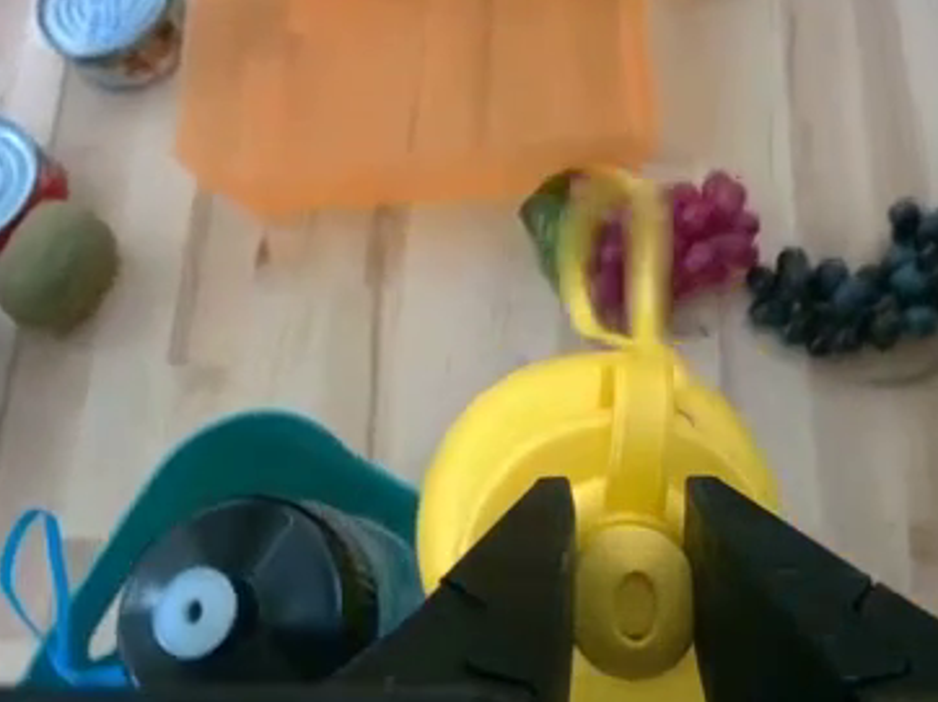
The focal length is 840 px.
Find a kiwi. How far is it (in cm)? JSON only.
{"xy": [58, 265], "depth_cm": 45.0}
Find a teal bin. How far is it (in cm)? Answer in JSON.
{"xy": [265, 454], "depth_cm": 34.2}
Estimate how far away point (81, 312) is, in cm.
47.8
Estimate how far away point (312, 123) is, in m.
0.508
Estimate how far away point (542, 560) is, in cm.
8.0
